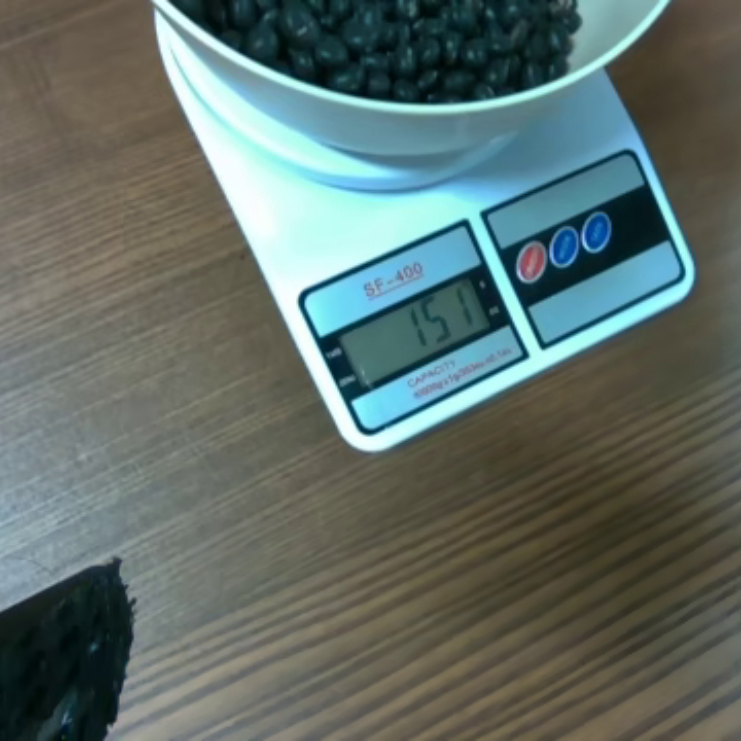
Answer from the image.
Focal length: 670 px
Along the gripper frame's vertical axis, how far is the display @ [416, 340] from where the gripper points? down by 2.3 centimetres
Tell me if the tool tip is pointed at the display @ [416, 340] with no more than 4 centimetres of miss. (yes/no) yes
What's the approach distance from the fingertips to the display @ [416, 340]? 14.9 centimetres
